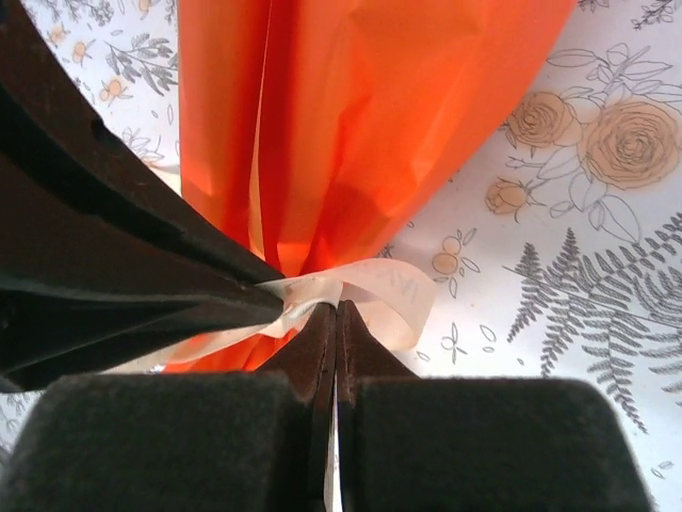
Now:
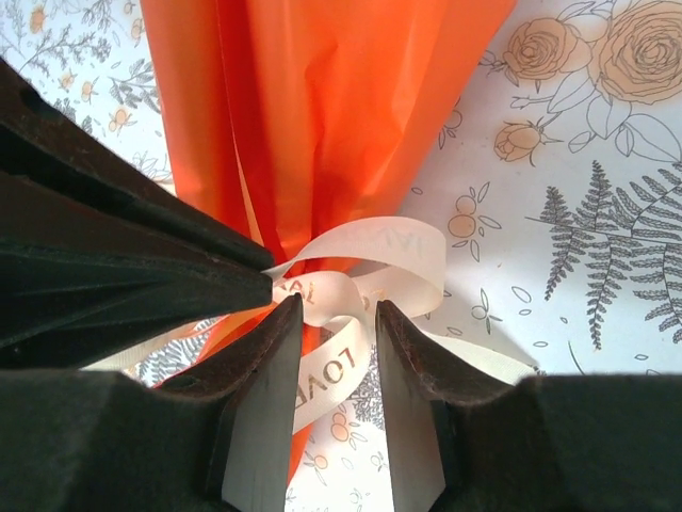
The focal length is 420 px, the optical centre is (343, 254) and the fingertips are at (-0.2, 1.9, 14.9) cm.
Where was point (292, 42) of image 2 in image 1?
[333, 88]
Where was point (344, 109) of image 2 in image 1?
[365, 153]
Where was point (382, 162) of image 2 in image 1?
[392, 206]
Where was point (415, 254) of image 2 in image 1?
[411, 297]
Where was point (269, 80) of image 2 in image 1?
[303, 116]
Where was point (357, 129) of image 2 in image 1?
[374, 173]
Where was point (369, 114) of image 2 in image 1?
[388, 162]
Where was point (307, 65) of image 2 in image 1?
[342, 110]
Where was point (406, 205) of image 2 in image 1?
[399, 235]
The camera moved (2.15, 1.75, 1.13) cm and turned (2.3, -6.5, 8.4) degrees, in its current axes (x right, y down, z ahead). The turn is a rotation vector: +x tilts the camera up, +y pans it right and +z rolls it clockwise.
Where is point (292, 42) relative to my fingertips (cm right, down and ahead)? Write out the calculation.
Same point in image 1: (333, 88)
Lens distortion: small
With the camera's turn undone = (333, 88) rotated by (-2.3, 6.5, -8.4) degrees = (358, 107)
Shift in x = 358 - 292 = 66 px
Pixels from centre = 358 - 343 = 15 px
Depth = (focal length * move right - pixels from centre * move ahead) / shift = (420 * 2.15 - 15 * 1.13) / 66 = (903 - 16.95) / 66 = 886.05 / 66 = 13.4 cm
Right of the camera = (x - centre x) * depth / focal length = (292 - 343) * 13.4 / 420 = -1.6 cm
Down from the camera = (y - centre y) * depth / focal length = (42 - 254) * 13.4 / 420 = -6.8 cm
From the fingertips = (right, down, depth) - fingertips = (-1.6, -6.8, 13.4) - (-0.2, 1.9, 14.9) = (-1.4, -8.7, -1.5) cm
Between the fingers? no
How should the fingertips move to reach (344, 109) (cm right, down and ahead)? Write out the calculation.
Same point in image 1: (365, 153)
Lens distortion: small
With the camera's turn undone = (365, 153) rotated by (-2.3, 6.5, -8.4) degrees = (399, 164)
Shift in x = 399 - 344 = 55 px
Pixels from centre = 399 - 343 = 56 px
Depth = (focal length * move right - pixels from centre * move ahead) / shift = (420 * 2.15 - 56 * 1.13) / 55 = (903 - 63.28) / 55 = 839.72 / 55 = 15.3 cm
Right of the camera = (x - centre x) * depth / focal length = (344 - 343) * 15.3 / 420 = 0.0 cm
Down from the camera = (y - centre y) * depth / focal length = (109 - 254) * 15.3 / 420 = -5.3 cm
From the fingertips = (right, down, depth) - fingertips = (0.0, -5.3, 15.3) - (-0.2, 1.9, 14.9) = (0.2, -7.2, 0.4) cm
Between the fingers? no
